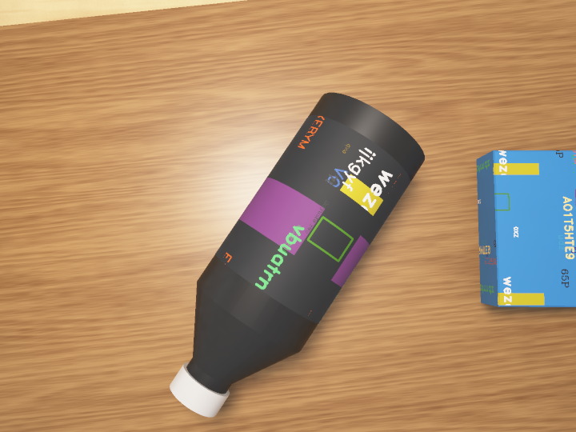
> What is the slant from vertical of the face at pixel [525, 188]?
90°
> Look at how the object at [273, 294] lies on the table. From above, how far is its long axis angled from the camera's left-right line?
56°
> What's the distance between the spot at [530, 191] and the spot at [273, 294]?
6.4 in
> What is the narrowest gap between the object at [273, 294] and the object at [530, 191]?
1.7 in
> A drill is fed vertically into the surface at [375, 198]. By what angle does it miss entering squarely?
38°
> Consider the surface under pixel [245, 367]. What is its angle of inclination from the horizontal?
48°
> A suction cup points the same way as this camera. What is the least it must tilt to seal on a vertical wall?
85°
